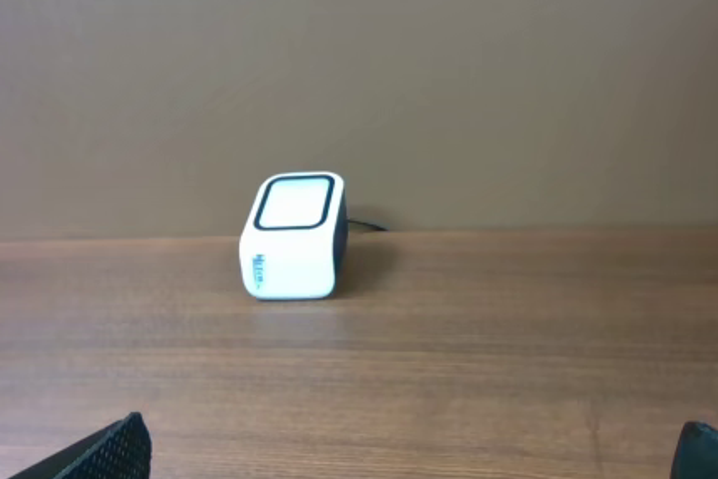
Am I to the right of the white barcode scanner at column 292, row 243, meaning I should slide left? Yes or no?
yes

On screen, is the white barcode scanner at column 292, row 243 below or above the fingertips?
above

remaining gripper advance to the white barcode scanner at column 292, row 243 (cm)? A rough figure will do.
38

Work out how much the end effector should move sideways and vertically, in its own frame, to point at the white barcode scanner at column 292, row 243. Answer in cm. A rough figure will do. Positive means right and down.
(-11, 13)

